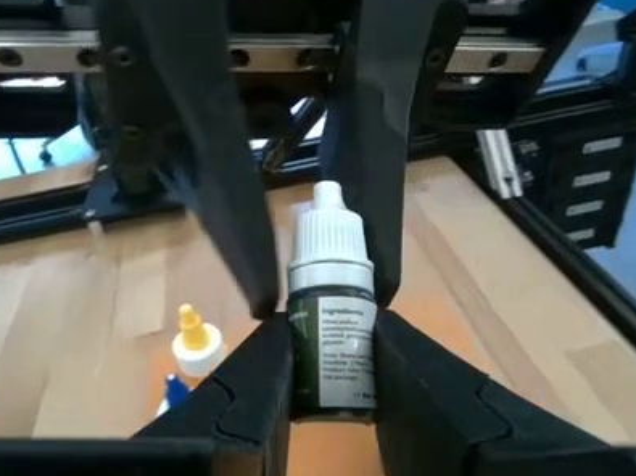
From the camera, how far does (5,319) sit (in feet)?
1.48

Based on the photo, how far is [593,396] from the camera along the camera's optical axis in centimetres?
35.0

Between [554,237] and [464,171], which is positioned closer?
[554,237]

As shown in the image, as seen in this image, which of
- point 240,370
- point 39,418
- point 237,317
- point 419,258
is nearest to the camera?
point 240,370

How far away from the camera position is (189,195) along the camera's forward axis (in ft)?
0.44

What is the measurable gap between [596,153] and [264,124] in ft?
1.96

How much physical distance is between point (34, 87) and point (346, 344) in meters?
0.13

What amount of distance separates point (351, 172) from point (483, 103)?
0.09 meters

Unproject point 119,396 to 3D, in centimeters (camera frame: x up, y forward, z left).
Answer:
(-11.7, 37.1, 14.7)

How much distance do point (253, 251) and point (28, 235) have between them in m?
0.54

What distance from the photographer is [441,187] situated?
1.866 ft

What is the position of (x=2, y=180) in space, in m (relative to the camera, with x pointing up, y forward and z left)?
(0.075, 0.640, 0.411)

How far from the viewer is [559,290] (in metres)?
0.43

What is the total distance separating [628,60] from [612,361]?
42.7 centimetres

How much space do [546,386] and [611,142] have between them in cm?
41.4

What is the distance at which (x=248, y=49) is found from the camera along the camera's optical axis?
147 millimetres

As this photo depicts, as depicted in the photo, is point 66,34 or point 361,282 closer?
point 361,282

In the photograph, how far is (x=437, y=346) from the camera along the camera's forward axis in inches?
3.41

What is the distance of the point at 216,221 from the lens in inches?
4.61

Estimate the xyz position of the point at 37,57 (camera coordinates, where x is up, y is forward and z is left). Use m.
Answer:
(0.049, 0.134, 0.076)

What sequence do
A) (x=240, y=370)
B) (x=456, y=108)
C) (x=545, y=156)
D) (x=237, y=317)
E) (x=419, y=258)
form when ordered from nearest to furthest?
(x=240, y=370) < (x=456, y=108) < (x=237, y=317) < (x=419, y=258) < (x=545, y=156)

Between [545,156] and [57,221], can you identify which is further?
[545,156]

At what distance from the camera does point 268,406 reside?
0.07 m
